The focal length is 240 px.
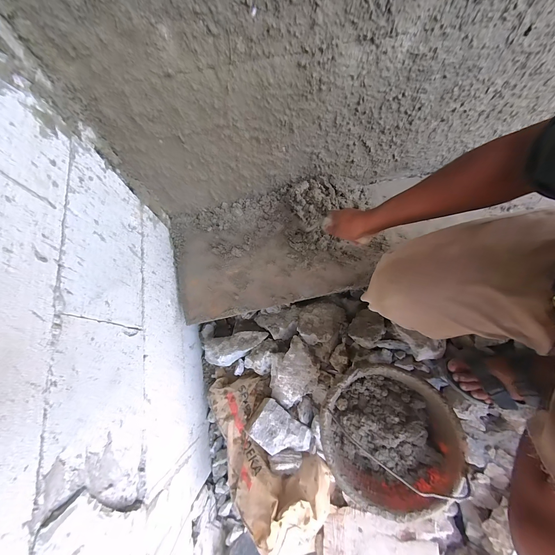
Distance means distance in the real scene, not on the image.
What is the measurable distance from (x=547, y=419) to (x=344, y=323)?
0.406m

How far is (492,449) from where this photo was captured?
52.5 cm

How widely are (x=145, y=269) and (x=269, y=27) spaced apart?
0.488 metres

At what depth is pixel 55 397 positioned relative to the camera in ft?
0.923

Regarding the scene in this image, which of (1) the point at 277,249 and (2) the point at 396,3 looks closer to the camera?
(2) the point at 396,3

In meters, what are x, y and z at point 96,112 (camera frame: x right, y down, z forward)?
(-0.308, -0.283, 0.414)

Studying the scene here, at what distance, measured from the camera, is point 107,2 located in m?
0.298

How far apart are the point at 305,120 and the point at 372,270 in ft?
1.330

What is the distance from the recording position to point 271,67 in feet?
1.328

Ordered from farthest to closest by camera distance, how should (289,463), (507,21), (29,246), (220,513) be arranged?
(220,513) > (289,463) > (507,21) > (29,246)

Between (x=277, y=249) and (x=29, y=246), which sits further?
(x=277, y=249)

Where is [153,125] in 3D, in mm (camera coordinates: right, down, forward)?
(-233, -287, 457)

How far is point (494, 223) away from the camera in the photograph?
35.9 centimetres

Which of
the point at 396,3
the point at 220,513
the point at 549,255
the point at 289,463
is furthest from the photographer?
the point at 220,513

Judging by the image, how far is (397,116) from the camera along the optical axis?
0.554 metres

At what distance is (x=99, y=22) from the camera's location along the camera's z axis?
0.314m

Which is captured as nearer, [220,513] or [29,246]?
[29,246]

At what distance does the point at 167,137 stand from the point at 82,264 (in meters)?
0.299

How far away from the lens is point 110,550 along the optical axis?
0.324m

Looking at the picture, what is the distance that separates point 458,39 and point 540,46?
20.4 cm

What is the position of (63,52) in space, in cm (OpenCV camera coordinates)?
(-29.5, -31.0, 33.4)

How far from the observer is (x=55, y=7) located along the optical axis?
295mm

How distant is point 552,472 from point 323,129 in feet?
2.105
